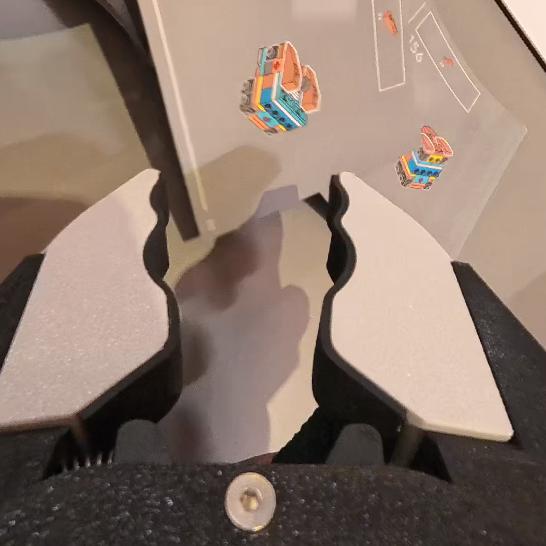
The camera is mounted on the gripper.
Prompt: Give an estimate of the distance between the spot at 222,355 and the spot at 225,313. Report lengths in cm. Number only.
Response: 1.6

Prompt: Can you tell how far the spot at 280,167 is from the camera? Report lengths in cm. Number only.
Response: 16.9

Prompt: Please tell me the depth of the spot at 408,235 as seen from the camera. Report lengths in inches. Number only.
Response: 4.0

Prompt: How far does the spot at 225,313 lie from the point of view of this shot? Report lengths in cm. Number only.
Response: 18.0

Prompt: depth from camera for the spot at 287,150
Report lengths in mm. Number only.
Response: 170

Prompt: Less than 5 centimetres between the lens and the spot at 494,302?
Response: no

